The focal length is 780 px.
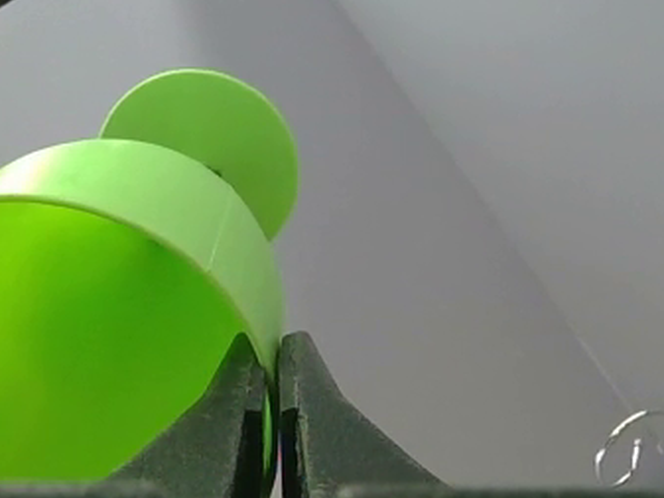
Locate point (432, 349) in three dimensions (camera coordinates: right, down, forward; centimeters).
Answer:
(11.4, 11.6, 90.2)

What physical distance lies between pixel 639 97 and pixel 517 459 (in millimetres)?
438

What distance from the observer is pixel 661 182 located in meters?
0.737

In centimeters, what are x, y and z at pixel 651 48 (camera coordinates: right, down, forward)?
(26.4, -16.7, 66.2)

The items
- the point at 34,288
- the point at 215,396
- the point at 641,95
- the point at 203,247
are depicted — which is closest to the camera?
the point at 215,396

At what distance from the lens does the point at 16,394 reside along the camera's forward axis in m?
0.172

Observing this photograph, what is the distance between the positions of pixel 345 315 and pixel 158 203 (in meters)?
0.744

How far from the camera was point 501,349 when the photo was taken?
93.3 cm

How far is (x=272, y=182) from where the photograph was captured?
0.234m

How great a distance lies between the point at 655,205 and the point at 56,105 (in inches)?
24.18

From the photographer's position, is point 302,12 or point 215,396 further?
point 302,12

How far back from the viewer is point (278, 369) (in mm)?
125

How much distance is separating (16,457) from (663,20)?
0.624m

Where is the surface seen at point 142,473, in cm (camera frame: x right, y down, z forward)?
(-2.0, 2.4, 8.1)

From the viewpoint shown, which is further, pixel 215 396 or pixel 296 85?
pixel 296 85

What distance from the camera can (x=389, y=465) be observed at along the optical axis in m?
0.084

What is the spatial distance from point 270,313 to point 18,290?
0.066m

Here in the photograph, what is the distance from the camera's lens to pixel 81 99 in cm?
82.0

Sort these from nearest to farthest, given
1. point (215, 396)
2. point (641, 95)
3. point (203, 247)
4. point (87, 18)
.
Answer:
point (215, 396) < point (203, 247) < point (641, 95) < point (87, 18)

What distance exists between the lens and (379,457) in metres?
0.086

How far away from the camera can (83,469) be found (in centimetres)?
17.3

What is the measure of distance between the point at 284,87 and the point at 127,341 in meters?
0.740

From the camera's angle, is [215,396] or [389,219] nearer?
[215,396]
